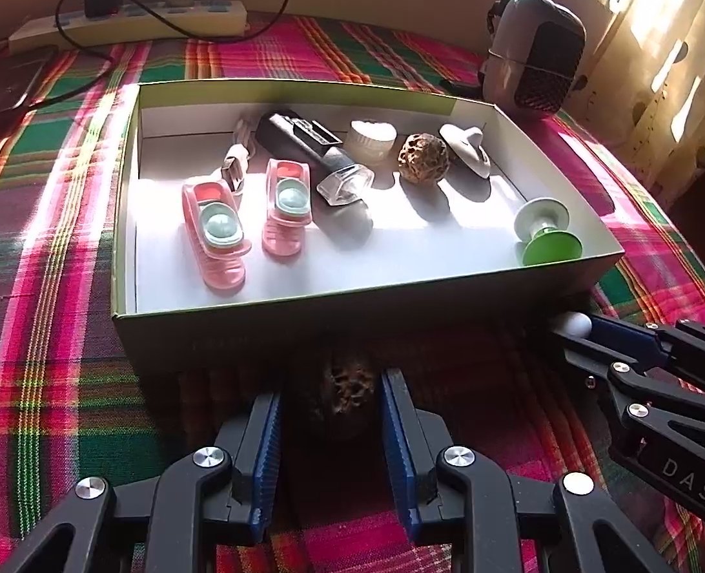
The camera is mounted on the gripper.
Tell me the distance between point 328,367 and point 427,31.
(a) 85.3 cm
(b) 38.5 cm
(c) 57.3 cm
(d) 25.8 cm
(c) 57.3 cm
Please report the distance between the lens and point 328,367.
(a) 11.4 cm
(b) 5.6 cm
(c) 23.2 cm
(a) 11.4 cm
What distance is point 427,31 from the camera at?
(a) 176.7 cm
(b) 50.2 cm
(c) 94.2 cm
(b) 50.2 cm
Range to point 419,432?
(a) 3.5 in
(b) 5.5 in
(a) 3.5 in
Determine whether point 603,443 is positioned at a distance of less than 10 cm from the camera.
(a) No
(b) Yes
(a) No
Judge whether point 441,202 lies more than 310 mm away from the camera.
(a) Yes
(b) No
(b) No
